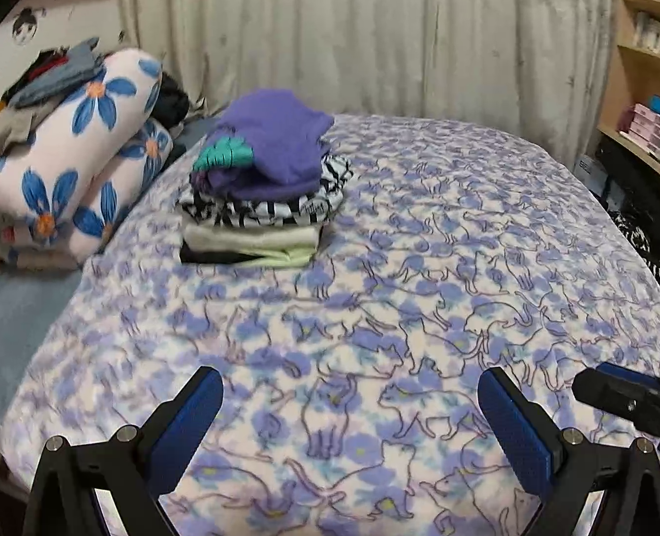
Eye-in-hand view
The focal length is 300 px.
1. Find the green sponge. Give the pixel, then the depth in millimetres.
I don't see any green sponge in this image.
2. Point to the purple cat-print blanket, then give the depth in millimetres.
422,320, 462 millimetres
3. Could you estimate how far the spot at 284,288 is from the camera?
Approximately 511 millimetres
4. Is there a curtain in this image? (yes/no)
Yes
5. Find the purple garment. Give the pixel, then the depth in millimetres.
274,141, 522 millimetres
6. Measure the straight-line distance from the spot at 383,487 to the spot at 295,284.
Approximately 346 millimetres
